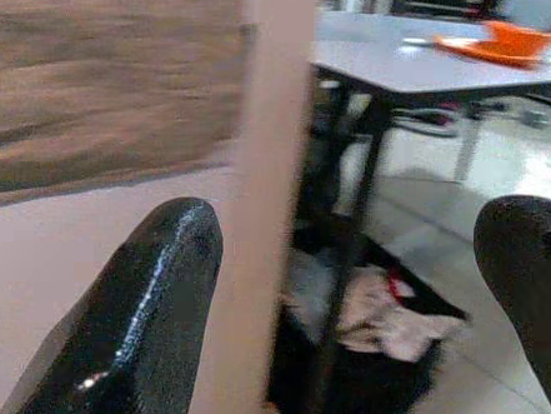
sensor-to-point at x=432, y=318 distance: 98 centimeters
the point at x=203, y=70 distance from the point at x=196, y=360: 46 centimeters
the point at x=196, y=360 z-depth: 9 centimeters
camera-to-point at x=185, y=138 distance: 54 centimeters
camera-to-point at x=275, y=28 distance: 55 centimeters
